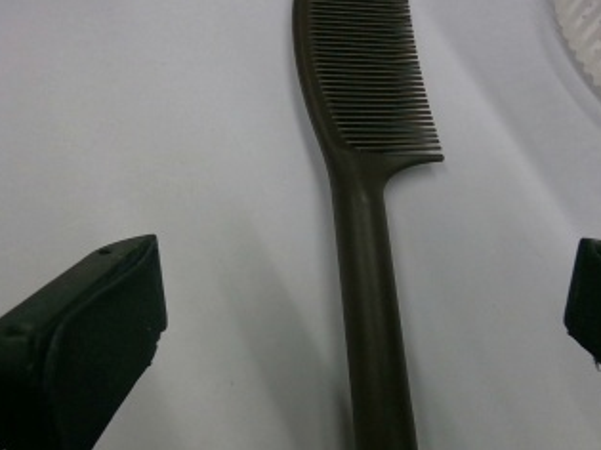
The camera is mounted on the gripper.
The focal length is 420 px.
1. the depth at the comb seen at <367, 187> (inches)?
6 in
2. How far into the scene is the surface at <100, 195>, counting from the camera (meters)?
0.16 m
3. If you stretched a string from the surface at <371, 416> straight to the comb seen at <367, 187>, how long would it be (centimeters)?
8 cm
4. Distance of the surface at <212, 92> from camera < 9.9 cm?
nope
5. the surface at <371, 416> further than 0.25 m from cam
nope
